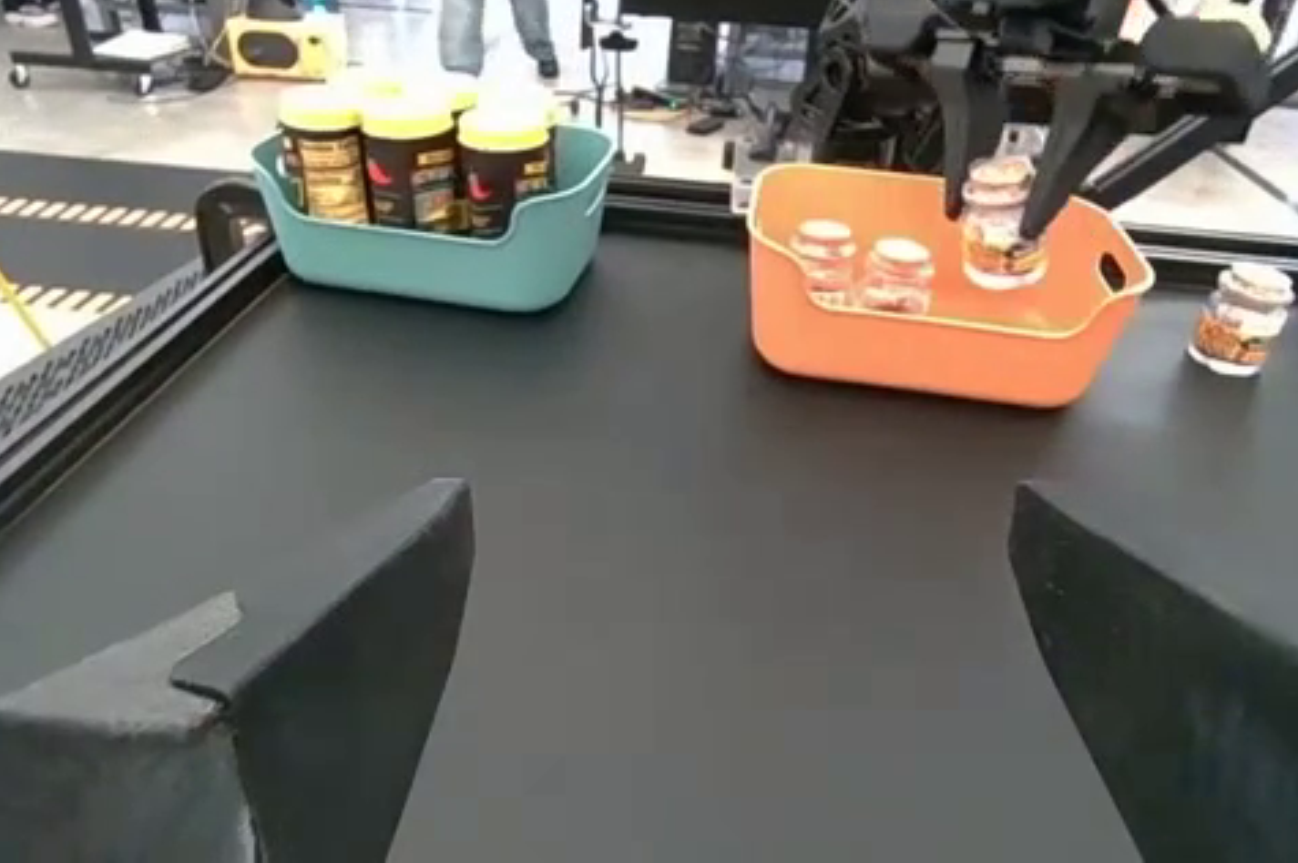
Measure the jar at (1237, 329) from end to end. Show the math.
Actual size ~ 6.7 cm
Edges: (1217, 372), (1267, 266)
Size in the image = sqrt((1267 - 1217)**2 + (372 - 266)**2) = 117 px
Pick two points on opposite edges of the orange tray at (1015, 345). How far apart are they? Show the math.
Actual size ~ 19.0 cm
Edges: (749, 261), (1133, 312)
Size in the image = sqrt((1133 - 749)**2 + (312 - 261)**2) = 387 px
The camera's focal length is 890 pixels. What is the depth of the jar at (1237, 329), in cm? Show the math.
Distance from the camera = focal length * actual size / size in the image = 890 * 6.7 / 117 = 51.0 cm
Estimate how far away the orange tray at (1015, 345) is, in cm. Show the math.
Distance from the camera = focal length * actual size / size in the image = 890 * 19.0 / 387 = 43.7 cm
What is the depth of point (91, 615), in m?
0.322
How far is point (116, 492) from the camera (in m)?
0.379
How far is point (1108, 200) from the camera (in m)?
0.612
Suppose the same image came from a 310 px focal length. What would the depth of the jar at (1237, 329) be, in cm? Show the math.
Distance from the camera = focal length * actual size / size in the image = 310 * 6.7 / 117 = 17.8 cm
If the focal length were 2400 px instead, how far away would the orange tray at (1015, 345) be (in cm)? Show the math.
Distance from the camera = focal length * actual size / size in the image = 2400 * 19.0 / 387 = 117.8 cm
